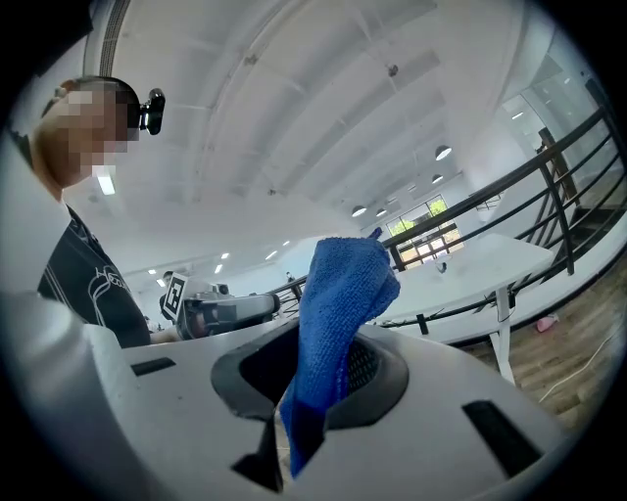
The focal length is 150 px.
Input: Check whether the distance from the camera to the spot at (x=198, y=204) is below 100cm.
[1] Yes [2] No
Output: [2] No
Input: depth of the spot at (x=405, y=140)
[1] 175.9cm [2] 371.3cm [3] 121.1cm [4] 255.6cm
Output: [2] 371.3cm
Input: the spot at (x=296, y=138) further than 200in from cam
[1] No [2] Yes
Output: [1] No
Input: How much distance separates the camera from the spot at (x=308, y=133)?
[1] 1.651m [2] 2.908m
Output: [2] 2.908m
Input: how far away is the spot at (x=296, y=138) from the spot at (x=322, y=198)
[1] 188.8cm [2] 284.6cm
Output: [2] 284.6cm
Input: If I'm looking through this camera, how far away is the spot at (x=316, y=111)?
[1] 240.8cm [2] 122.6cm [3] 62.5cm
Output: [1] 240.8cm
